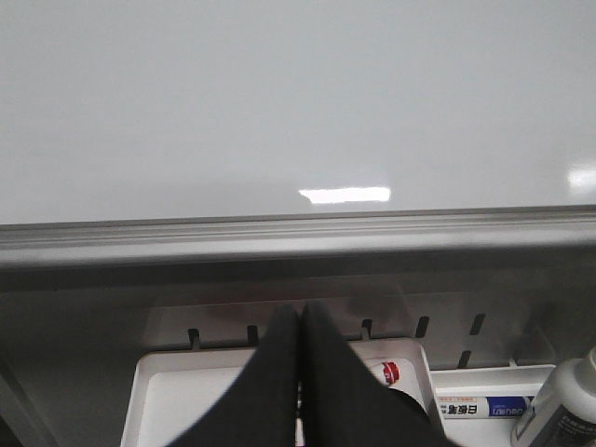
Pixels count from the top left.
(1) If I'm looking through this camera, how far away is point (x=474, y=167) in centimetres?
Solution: It's about 21.7cm away.
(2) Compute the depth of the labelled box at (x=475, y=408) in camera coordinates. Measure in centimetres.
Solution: I'd estimate 34.3cm.
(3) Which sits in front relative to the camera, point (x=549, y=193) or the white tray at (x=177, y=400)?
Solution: Looks like point (x=549, y=193).
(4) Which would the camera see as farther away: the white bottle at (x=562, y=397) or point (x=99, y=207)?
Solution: The farther one is the white bottle at (x=562, y=397).
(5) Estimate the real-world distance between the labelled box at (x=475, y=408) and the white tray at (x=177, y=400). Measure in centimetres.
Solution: approx 21.7cm
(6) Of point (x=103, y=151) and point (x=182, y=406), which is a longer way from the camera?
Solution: Farther: point (x=182, y=406)
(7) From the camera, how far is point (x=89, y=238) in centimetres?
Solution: Approximately 20.7cm.
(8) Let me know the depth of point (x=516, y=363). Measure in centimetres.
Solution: It's roughly 36.2cm from the lens.
